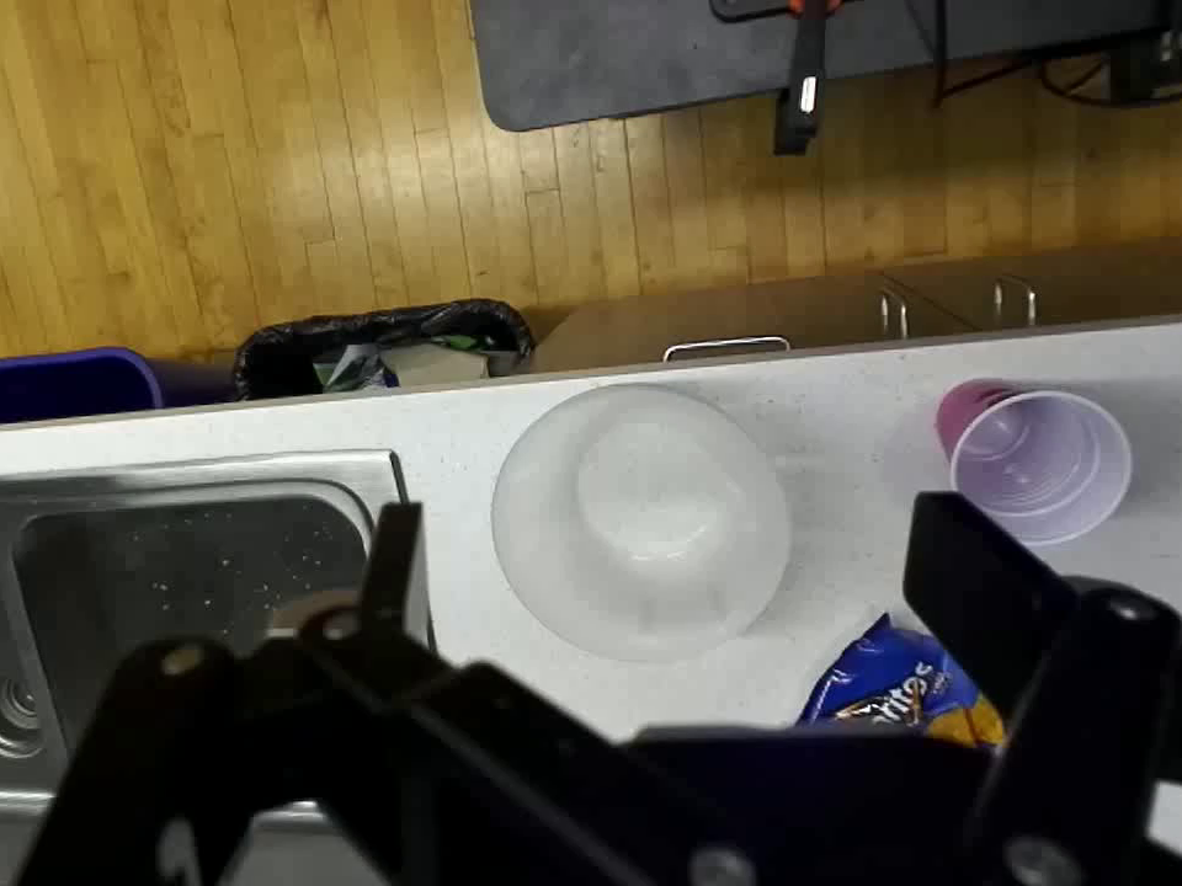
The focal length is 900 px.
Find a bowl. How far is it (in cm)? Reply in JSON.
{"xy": [564, 578], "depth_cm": 69.8}
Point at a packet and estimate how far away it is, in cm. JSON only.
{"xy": [884, 682], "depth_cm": 66.5}
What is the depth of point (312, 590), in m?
0.83
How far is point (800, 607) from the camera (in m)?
0.70
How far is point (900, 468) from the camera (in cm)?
65.8
